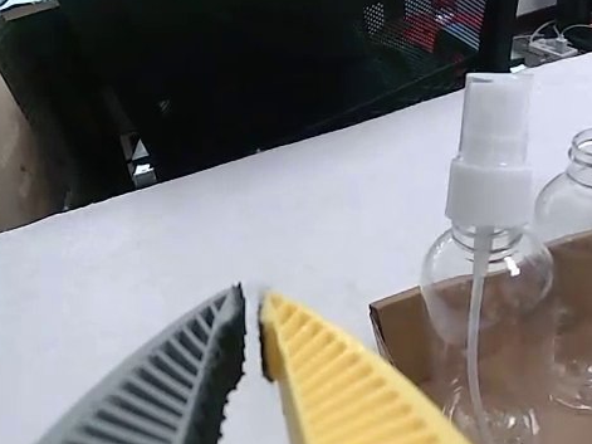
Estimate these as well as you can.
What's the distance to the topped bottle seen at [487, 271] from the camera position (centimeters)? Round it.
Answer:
18 centimeters.
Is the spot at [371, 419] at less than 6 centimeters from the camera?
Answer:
No.
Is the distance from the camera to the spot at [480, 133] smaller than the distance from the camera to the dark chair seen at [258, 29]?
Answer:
Yes.
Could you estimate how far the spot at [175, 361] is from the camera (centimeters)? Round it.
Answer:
10 centimeters.
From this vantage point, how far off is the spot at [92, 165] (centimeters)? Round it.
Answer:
173 centimeters.
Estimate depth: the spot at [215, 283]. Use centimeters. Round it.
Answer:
35 centimeters.
